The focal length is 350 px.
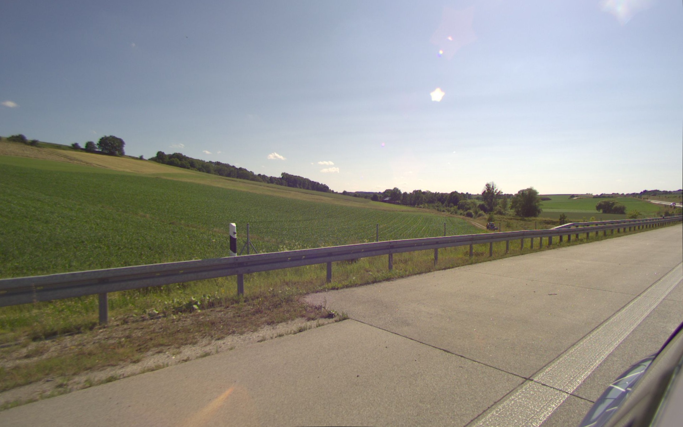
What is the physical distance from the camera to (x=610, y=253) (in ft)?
40.8

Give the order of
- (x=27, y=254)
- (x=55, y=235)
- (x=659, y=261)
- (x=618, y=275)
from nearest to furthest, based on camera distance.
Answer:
(x=618, y=275) < (x=659, y=261) < (x=27, y=254) < (x=55, y=235)

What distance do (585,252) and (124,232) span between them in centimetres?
4554

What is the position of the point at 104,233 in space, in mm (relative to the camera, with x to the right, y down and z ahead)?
(-26356, 2580, 39947)

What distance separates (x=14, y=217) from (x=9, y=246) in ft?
49.6

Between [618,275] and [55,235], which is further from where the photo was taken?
[55,235]

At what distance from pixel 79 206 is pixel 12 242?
26.3 m

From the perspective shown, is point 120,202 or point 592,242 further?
point 120,202

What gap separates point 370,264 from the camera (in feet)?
31.8

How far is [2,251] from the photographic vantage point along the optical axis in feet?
96.7

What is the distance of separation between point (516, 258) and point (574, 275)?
2.93 meters

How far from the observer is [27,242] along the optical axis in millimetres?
32547

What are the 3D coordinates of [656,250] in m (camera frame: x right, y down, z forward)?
(12.08, 1.49, 13.36)

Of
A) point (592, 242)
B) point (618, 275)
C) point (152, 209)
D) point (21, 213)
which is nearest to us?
point (618, 275)

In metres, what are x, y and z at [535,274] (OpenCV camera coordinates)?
(4.62, 1.46, 8.20)

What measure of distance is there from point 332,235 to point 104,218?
1443 inches

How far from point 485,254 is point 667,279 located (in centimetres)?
427

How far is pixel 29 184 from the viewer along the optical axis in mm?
73499

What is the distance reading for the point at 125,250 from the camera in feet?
114

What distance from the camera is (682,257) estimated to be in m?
11.4

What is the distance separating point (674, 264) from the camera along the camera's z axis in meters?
9.79

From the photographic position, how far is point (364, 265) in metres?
9.58

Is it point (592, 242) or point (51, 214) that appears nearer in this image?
point (592, 242)
